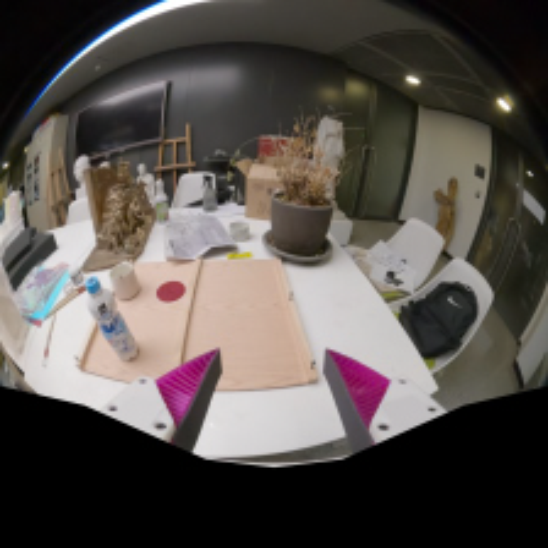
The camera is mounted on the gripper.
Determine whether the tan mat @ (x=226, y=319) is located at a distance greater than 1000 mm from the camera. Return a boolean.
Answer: false
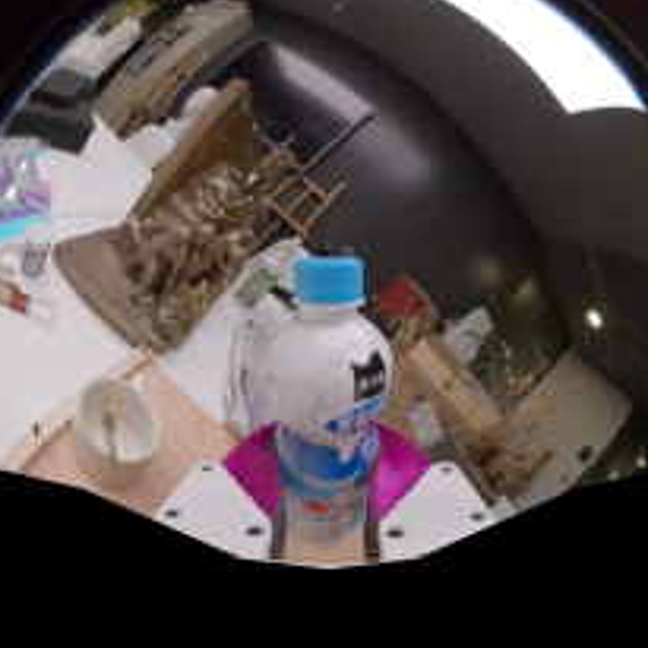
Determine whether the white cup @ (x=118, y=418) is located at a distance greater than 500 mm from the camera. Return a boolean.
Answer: false
